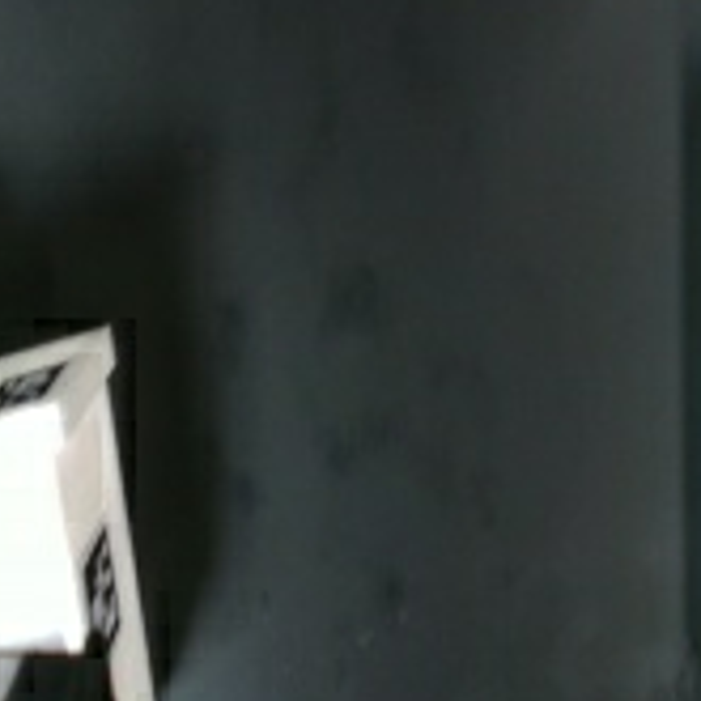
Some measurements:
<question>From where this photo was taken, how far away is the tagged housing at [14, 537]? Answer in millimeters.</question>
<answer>229 millimeters from the camera.</answer>
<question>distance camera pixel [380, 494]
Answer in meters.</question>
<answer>I'd say 0.232 meters.</answer>
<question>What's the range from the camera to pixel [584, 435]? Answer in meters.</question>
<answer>Somewhere near 0.231 meters.</answer>
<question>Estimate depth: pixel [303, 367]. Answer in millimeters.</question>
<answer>Maybe 224 millimeters.</answer>
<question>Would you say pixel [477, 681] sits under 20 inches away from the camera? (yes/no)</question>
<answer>Yes.</answer>
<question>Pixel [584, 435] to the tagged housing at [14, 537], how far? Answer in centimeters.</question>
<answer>Estimated: 19.5 centimeters.</answer>
